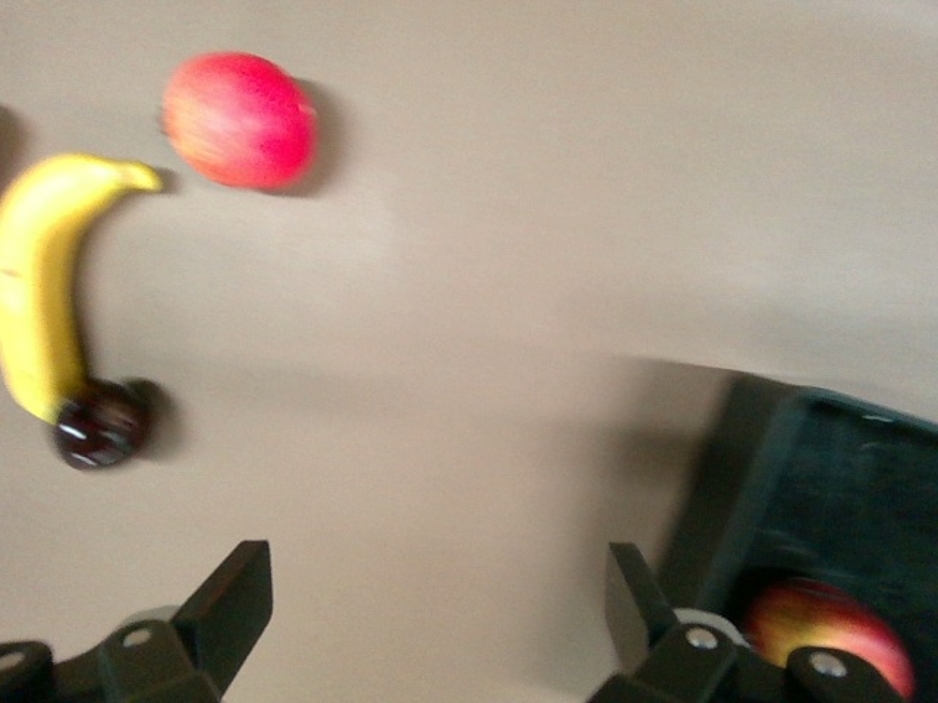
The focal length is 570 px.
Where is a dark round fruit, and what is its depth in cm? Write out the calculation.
Location: (100, 422)
Opposite edges: (103, 381), (103, 466)
Size in the image = 466 - 381 = 85 px
True size ≈ 5.6 cm
Depth = focal length * true size / size in the image = 570 * 5.6 / 85 = 37.6 cm
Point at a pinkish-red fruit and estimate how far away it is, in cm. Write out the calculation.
Location: (239, 119)
Opposite edges: (163, 120), (315, 120)
Size in the image = 315 - 163 = 152 px
True size ≈ 8.2 cm
Depth = focal length * true size / size in the image = 570 * 8.2 / 152 = 30.8 cm
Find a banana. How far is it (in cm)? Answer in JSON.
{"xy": [47, 280], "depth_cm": 37.5}
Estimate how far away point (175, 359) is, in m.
0.400
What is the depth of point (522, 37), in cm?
34.4
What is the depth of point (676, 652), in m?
0.101
